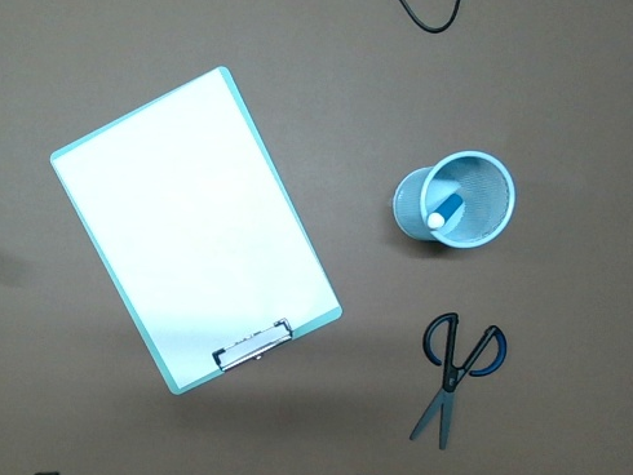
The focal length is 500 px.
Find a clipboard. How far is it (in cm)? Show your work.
Pixel: (198, 227)
Opposite edges: (110, 277), (284, 189)
Apparent size = √((284 - 110)² + (277 - 189)²) = 195 px
Physical size ≈ 22.2 cm
Depth = focal length × physical size / apparent size = 500 × 22.2 / 195 = 56.9 cm
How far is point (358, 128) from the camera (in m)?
0.553
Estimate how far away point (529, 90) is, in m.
0.546
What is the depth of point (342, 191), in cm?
56.1
